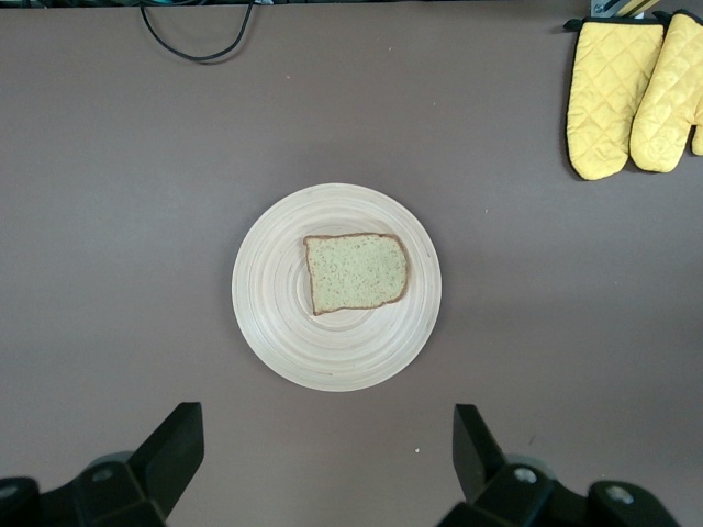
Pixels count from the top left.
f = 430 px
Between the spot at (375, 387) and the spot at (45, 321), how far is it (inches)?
Approximately 20.2 inches
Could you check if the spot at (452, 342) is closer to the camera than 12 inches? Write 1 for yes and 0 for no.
0
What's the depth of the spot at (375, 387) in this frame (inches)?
Approximately 26.5 inches
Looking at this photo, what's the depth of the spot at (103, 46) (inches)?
Approximately 24.0 inches
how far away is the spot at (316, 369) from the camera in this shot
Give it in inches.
Approximately 25.5 inches
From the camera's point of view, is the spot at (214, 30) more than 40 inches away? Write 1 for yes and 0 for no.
0
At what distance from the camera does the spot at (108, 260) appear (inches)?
Approximately 25.0 inches
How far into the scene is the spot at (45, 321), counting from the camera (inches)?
Approximately 25.1 inches
